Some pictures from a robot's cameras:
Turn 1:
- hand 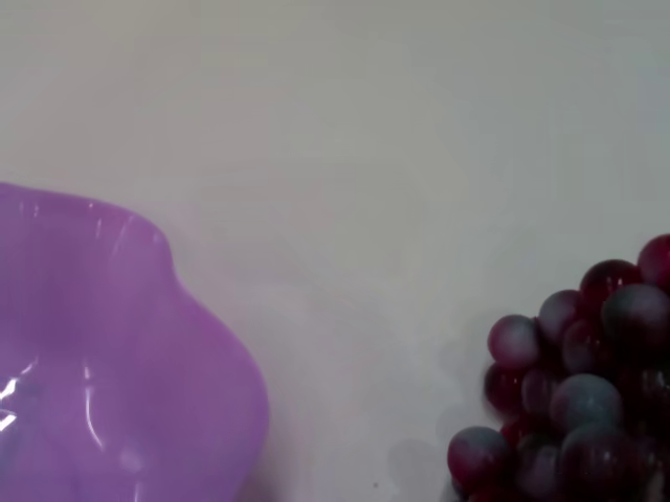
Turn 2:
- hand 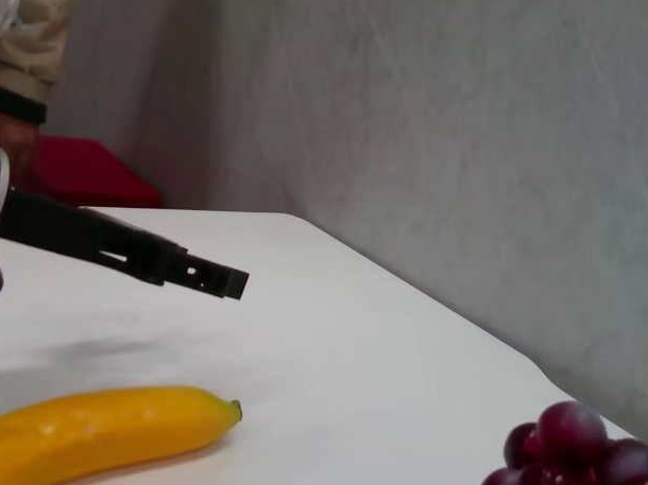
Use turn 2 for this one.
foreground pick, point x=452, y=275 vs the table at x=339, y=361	the table at x=339, y=361
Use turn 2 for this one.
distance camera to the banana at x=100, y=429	13 inches
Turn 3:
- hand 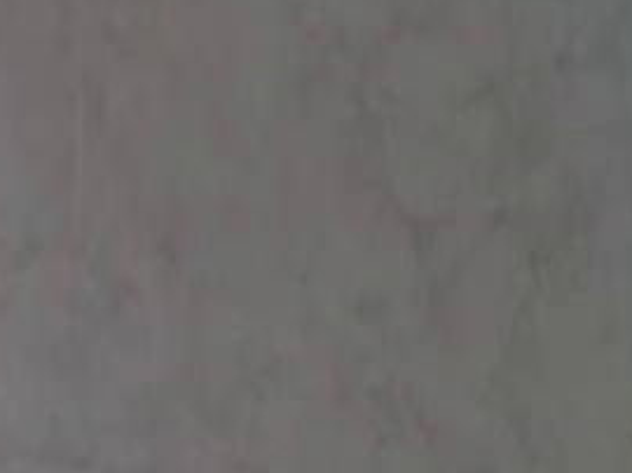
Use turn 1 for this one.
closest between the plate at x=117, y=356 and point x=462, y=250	the plate at x=117, y=356
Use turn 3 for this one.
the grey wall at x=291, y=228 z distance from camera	22 inches
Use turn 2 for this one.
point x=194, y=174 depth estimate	46 inches
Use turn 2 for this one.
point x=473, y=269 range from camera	28 inches
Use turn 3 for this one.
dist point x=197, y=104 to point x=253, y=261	3 inches
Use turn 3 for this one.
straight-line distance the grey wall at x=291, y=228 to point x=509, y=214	3 inches
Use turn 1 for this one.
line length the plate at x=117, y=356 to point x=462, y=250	6 inches
